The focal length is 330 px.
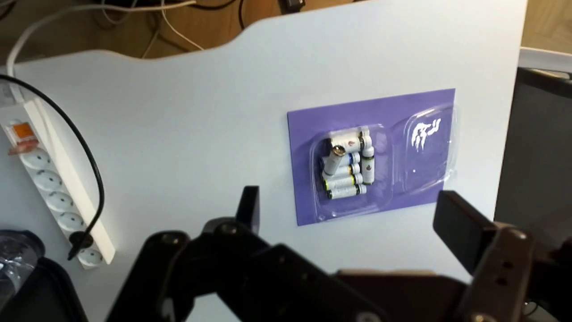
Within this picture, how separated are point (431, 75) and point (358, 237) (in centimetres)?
37.2

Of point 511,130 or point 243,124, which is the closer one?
point 243,124

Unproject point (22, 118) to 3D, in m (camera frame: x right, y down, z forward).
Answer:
(-0.398, -0.067, 0.493)

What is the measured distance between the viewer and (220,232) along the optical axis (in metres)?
0.113

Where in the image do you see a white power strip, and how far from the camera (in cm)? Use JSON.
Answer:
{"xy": [66, 192], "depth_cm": 55.5}

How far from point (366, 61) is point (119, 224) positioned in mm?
550

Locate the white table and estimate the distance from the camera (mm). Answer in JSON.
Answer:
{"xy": [200, 134], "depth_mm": 579}

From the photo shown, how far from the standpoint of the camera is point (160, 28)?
1.146m

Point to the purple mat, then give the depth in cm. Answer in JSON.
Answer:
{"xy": [303, 210], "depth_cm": 68.3}

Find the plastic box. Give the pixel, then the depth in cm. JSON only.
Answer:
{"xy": [380, 195], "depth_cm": 69.7}

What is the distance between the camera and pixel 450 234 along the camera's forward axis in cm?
14.7

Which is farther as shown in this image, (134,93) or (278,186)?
(278,186)

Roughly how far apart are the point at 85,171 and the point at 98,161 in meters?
0.030

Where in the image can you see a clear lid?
(424, 167)

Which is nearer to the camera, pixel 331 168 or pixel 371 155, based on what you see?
pixel 331 168

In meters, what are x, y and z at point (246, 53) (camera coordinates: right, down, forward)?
(-0.068, -0.179, 0.537)

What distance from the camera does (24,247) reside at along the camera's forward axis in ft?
1.894

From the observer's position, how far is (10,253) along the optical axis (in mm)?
556

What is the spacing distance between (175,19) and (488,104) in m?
1.007

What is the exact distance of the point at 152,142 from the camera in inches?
22.49

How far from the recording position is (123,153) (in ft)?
1.874

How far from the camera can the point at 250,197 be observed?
142 mm
